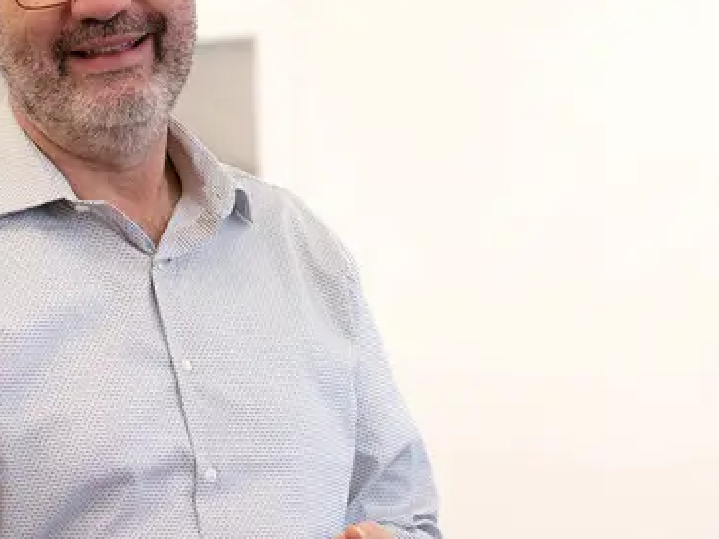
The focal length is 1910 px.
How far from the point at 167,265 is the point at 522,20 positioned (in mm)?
1466

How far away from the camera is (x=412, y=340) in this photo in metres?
3.28

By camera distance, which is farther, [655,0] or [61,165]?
[655,0]

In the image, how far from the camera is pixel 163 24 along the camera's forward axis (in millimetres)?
1933

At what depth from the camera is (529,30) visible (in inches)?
127

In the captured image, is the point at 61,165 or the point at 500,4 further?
the point at 500,4

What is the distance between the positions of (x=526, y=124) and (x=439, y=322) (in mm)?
368

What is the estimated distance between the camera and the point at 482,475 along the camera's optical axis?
3.23m

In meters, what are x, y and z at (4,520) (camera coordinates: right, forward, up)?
(-0.32, 1.76, -0.23)

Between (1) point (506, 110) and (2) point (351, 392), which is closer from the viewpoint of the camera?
(2) point (351, 392)

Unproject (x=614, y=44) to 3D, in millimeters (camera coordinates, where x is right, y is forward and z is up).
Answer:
(426, 3179, 377)

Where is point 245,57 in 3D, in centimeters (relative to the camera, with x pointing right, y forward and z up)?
(-20, 346, 38)

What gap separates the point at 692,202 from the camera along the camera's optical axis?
3124 millimetres

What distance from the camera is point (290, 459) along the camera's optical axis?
73.7 inches

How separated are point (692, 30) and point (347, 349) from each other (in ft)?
4.41

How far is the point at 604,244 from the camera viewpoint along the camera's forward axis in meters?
3.18

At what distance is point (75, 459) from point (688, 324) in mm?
1577

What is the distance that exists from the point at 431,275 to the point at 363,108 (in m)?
0.32

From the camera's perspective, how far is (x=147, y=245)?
6.26 ft

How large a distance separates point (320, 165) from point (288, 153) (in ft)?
0.20

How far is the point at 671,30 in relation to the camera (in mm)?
3146
